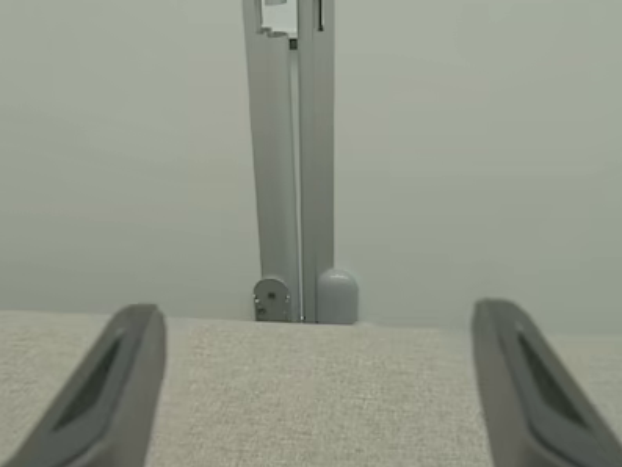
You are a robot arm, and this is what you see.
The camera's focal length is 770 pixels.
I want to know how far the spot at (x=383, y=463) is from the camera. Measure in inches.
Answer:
12.1
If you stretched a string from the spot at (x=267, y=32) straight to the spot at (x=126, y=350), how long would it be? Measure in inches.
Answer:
20.1
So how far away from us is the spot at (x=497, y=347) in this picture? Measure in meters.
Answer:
0.099
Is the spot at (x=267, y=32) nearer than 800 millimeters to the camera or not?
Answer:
Yes.
